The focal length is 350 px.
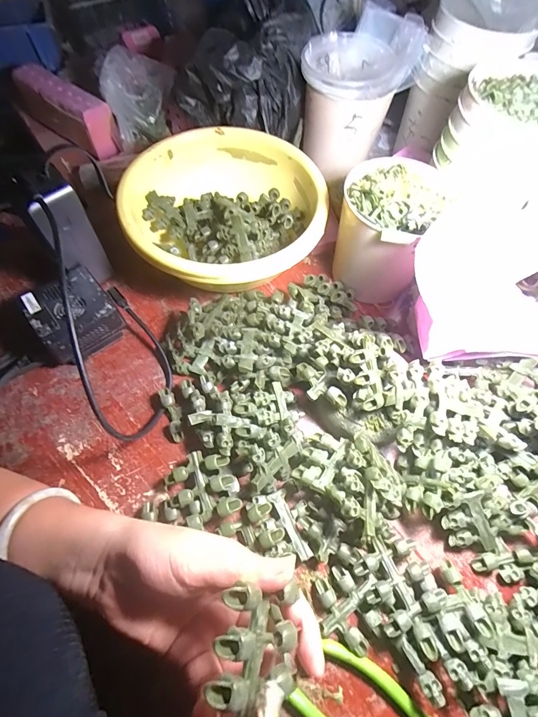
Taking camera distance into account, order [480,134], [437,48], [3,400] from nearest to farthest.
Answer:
[480,134]
[3,400]
[437,48]

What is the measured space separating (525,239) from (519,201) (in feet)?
0.138

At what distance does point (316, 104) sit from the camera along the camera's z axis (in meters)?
0.441

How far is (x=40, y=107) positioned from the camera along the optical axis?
0.554 meters

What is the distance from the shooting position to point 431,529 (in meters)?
0.323

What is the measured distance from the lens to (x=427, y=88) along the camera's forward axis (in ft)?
1.432

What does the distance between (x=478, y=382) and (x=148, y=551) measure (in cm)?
33.8

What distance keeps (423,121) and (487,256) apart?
0.708ft

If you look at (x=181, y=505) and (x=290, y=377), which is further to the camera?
(x=290, y=377)

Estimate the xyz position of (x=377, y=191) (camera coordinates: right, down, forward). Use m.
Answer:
(0.105, -0.161, 0.340)

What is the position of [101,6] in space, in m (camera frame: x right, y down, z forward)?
(-0.288, -0.604, 0.605)

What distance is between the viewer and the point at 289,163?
43.5 centimetres

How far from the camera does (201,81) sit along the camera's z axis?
1.452ft

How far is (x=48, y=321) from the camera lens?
350 millimetres

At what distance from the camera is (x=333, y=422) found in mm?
342

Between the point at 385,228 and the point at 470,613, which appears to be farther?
the point at 385,228

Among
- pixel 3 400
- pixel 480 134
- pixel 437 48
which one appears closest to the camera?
pixel 480 134

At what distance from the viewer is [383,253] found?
0.345 metres

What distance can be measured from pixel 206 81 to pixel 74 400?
0.415 metres

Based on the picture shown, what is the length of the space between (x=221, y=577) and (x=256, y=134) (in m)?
0.476

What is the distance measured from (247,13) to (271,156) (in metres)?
0.170

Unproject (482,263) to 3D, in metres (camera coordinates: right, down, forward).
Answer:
(0.239, -0.106, 0.394)

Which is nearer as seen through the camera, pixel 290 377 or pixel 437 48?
pixel 290 377
